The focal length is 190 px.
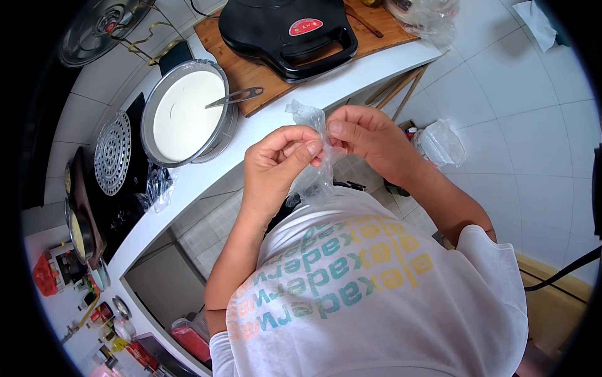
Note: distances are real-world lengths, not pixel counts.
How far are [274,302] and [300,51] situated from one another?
1.527 ft

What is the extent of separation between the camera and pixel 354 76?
49.2cm

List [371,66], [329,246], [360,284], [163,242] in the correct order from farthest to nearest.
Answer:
1. [163,242]
2. [371,66]
3. [329,246]
4. [360,284]

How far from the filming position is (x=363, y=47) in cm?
44.9

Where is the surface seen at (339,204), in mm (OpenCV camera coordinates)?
(40, 19, 310)

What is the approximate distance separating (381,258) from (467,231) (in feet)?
0.419

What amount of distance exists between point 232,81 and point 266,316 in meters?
0.551

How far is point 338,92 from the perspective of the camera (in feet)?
1.631

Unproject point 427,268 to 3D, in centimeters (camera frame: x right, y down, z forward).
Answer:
(10.3, 7.1, 14.6)

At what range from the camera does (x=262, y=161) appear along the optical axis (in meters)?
0.175

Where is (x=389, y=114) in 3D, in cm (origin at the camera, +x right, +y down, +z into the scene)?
(55.2, -58.4, 128.8)

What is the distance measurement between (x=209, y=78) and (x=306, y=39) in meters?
0.275

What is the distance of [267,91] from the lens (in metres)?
0.446

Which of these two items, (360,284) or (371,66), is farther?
(371,66)

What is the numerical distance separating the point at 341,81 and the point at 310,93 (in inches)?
4.00

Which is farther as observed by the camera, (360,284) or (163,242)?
(163,242)

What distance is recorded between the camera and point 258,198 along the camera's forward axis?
0.602ft

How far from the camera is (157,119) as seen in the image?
384 millimetres

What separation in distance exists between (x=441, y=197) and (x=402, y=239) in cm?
7.4

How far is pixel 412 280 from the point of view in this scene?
14.7 centimetres

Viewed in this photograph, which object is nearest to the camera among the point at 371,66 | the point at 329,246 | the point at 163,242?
the point at 329,246

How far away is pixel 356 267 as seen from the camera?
168mm
